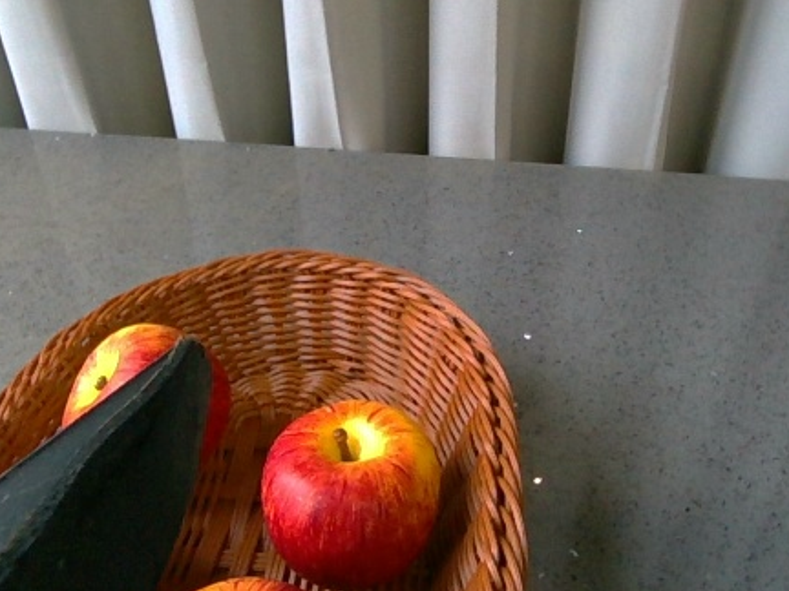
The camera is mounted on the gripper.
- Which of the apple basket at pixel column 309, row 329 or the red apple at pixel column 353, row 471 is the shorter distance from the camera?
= red apple
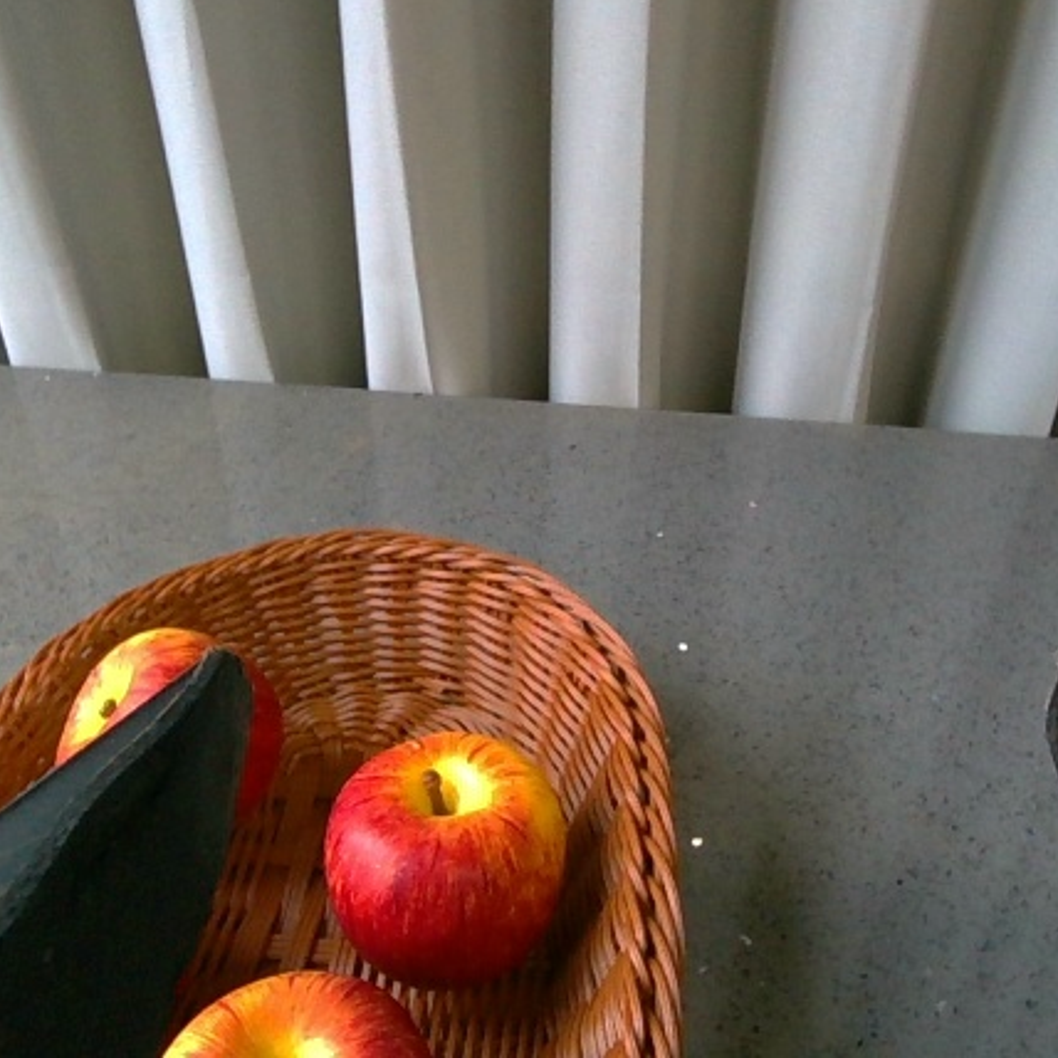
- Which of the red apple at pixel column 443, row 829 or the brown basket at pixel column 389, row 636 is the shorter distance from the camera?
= red apple
